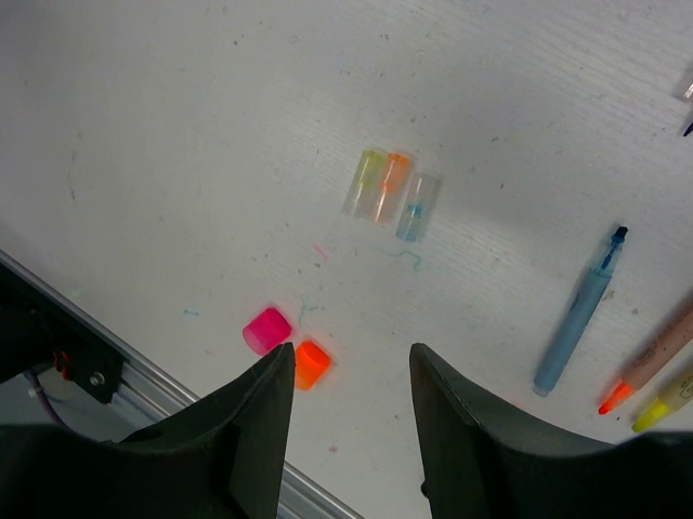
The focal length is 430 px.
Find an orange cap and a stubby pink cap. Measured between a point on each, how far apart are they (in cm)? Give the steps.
Orange cap: pixel (312, 363), depth ≈ 30.2 cm
Stubby pink cap: pixel (266, 330), depth ≈ 30.6 cm
Gap across the image ≈ 4.0 cm
Depth gap = 30.6 - 30.2 = 0.4 cm
Distance = √(gap across the image² + depth gap²) = √(4.0² + 0.4²) = 4.0 cm
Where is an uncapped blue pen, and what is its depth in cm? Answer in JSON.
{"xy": [582, 314], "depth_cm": 22.0}
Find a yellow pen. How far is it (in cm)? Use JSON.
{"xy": [666, 402], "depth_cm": 22.2}
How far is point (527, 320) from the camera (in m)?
0.242
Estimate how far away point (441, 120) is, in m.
0.223
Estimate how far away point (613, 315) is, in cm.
22.3
